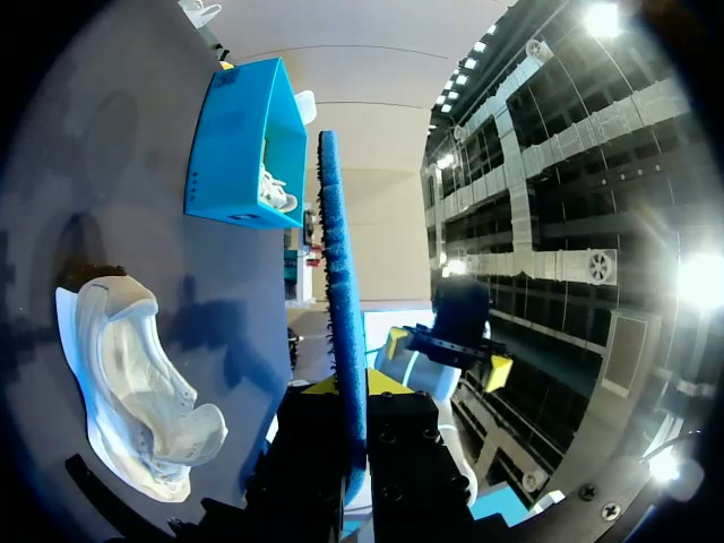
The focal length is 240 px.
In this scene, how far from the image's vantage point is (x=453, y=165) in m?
6.551

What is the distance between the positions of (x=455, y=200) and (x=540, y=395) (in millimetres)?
5883

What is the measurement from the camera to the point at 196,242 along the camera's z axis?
1.140 feet

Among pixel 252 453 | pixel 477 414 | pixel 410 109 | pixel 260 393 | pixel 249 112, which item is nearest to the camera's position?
pixel 249 112

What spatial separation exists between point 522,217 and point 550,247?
3.009ft

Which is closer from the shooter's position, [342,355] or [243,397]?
[342,355]

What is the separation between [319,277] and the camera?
2400 millimetres

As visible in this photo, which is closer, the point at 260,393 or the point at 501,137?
the point at 260,393

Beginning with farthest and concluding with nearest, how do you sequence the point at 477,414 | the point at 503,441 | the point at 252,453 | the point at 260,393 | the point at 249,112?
the point at 477,414, the point at 503,441, the point at 260,393, the point at 252,453, the point at 249,112

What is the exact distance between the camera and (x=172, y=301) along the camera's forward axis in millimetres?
281

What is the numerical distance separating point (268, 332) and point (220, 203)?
0.553 metres

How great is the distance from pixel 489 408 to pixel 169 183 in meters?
7.289

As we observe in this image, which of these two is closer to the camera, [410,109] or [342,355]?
[342,355]

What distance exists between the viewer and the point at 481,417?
17.462ft

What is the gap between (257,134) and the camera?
0.959 ft

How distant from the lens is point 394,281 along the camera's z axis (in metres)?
2.467

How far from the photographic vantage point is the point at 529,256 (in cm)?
414.5

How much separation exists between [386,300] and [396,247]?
57.1cm

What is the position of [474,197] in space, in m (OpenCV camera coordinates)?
(3.142, -2.184, 5.742)

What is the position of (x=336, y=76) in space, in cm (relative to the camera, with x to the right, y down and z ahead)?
(-19.9, -174.9, 152.9)

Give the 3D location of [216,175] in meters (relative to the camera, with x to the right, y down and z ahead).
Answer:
(-0.222, -0.158, 0.299)

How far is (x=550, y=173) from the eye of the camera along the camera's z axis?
3424mm

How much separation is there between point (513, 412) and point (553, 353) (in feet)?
6.514
